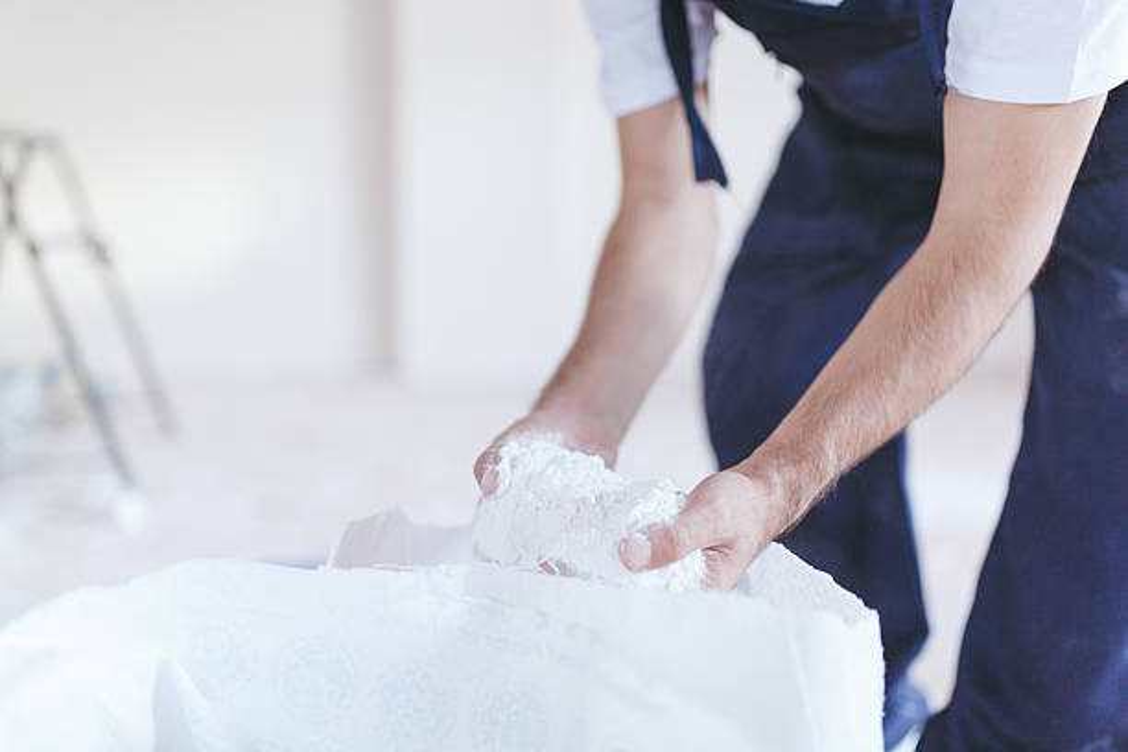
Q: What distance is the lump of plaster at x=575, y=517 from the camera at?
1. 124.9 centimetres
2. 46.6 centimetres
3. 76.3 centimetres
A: 1.
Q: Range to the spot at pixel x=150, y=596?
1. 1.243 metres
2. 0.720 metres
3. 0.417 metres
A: 1.
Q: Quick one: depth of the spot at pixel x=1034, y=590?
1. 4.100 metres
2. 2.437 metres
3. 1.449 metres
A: 3.
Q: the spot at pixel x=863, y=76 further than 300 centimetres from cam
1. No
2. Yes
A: 1.
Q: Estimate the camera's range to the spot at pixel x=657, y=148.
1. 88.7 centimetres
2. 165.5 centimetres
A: 2.
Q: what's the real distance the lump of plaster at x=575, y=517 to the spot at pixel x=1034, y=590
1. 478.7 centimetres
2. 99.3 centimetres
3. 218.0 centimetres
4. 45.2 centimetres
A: 4.
